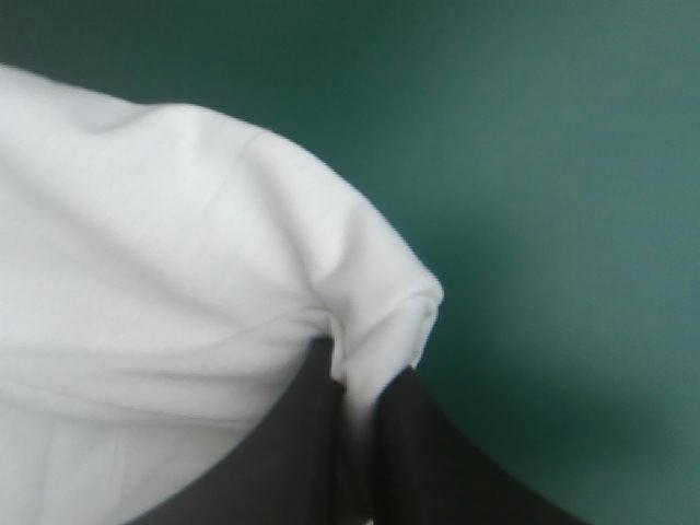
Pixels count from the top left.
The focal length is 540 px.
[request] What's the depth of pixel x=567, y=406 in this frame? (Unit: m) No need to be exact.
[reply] Approximately 0.12 m.
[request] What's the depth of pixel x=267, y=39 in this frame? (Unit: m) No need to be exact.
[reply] Approximately 0.13 m.
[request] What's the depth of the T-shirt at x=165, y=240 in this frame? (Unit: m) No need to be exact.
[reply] Approximately 0.12 m.
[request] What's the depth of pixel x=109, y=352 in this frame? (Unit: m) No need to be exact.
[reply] Approximately 0.13 m.
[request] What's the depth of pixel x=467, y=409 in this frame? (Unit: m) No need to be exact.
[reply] Approximately 0.13 m.
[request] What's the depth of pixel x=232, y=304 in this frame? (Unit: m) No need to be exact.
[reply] Approximately 0.12 m.
